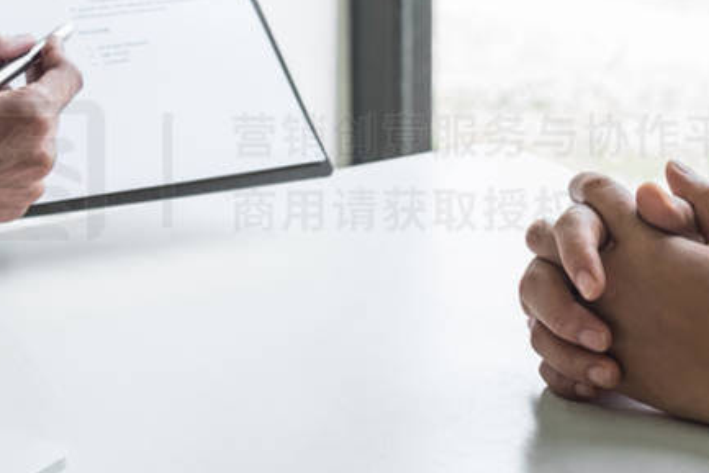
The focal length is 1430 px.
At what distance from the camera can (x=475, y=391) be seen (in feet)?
3.06

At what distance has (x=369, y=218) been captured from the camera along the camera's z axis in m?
1.30

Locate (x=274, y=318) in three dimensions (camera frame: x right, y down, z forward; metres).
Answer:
(-0.06, 0.06, 1.06)

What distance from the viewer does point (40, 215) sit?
1.21 m

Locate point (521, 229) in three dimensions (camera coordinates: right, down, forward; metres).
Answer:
(0.14, -0.01, 1.26)

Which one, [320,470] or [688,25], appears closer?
[320,470]

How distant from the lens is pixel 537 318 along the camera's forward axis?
947mm

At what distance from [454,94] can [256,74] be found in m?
2.63

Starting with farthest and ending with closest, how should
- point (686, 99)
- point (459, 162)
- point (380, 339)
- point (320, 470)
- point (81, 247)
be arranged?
point (686, 99)
point (459, 162)
point (81, 247)
point (380, 339)
point (320, 470)

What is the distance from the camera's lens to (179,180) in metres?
1.28

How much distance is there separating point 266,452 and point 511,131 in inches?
101

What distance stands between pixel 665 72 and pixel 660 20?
5.6 inches

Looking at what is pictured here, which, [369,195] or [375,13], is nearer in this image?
[369,195]

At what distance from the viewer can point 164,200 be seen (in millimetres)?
1341

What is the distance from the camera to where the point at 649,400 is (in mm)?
905

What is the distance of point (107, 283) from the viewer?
113 cm

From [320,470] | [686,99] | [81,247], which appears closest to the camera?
[320,470]

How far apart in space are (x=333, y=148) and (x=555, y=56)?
1.39m

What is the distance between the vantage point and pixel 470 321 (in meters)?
1.06

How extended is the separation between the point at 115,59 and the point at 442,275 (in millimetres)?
369

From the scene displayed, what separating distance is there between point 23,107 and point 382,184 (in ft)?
1.34

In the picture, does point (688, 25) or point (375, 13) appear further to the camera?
point (688, 25)

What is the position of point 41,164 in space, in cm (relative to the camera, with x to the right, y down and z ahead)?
(-25, -6, 114)
